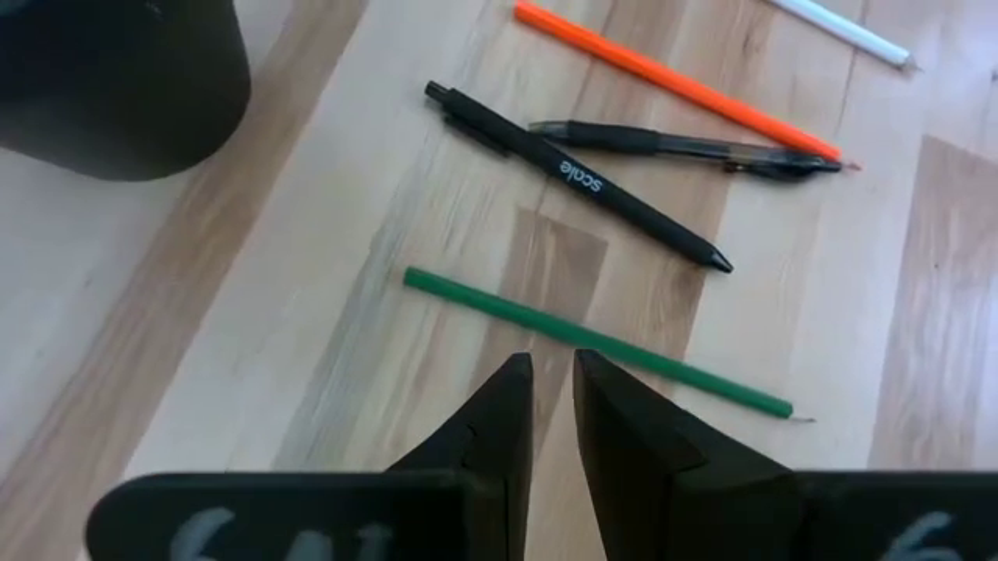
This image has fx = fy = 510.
**Question:** how much do we translate the arm in the plane normal to the approach direction to target the black pen near (473, 117)
Answer in centimetres.
**Answer:** left by 2.3 cm and up by 4.9 cm

**Question:** Teleop check — nudging the hand 6 cm forward, would it still be short of the green pencil near (424, 281)?
**Answer:** yes

**Question:** The green pencil near (424, 281), left or right of the fingertips, and how much (centimetres)?
**Answer:** left by 4.1 cm

**Question:** Lining up with the orange pencil near (590, 41) — what's the left/right and up/down move for the gripper (centimetres)?
**Answer:** right by 2.8 cm and up by 8.1 cm

**Question:** What's the left/right, up/down, in/out move that gets the jaws onto the white stick (centimetres)?
**Answer:** right by 16.5 cm, up by 8.7 cm and forward by 17.9 cm

**Question:** tcp to the black pen near (473, 117) along the approach axis, how far
Answer in centimetres.
**Answer:** 12.0 cm

